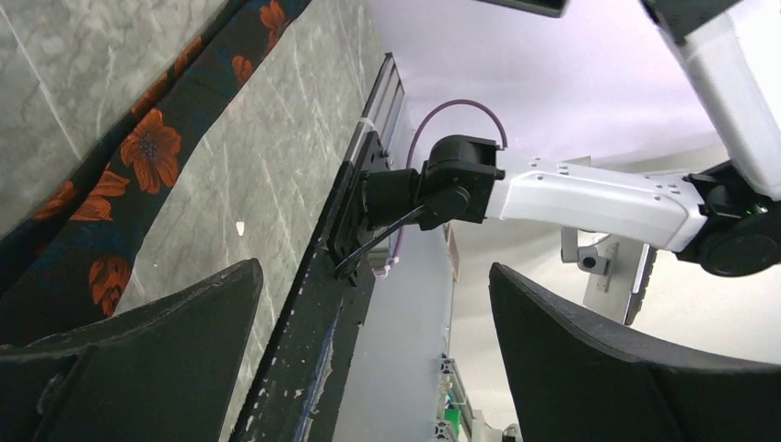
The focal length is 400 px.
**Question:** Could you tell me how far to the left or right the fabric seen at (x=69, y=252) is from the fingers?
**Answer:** 0.106 meters left or so.

